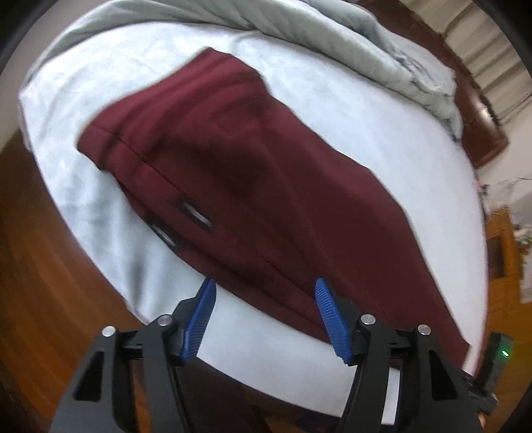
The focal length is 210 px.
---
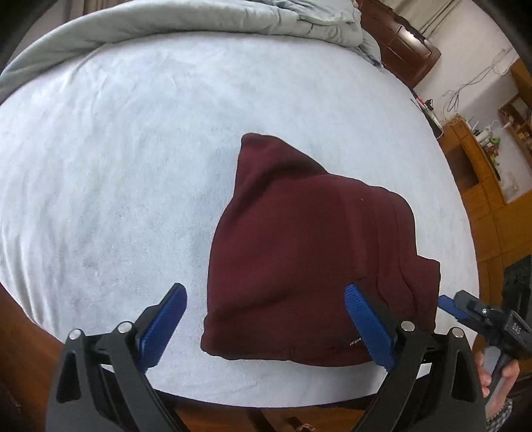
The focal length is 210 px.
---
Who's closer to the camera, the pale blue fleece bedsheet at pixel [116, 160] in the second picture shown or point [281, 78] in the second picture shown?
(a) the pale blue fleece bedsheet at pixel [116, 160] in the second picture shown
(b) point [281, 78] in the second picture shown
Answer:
(a) the pale blue fleece bedsheet at pixel [116, 160] in the second picture shown
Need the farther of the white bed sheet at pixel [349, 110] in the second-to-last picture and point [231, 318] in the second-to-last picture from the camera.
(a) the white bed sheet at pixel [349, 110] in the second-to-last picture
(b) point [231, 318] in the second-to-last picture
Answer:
(a) the white bed sheet at pixel [349, 110] in the second-to-last picture
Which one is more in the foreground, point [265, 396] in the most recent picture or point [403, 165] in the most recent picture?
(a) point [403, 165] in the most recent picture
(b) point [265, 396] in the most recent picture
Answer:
(b) point [265, 396] in the most recent picture
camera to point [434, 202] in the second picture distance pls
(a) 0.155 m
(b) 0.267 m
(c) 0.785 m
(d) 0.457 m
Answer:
(d) 0.457 m
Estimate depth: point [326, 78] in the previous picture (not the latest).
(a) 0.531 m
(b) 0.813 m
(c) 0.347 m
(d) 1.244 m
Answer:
(c) 0.347 m
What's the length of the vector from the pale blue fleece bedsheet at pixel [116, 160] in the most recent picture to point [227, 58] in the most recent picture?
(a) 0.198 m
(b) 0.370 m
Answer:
(b) 0.370 m
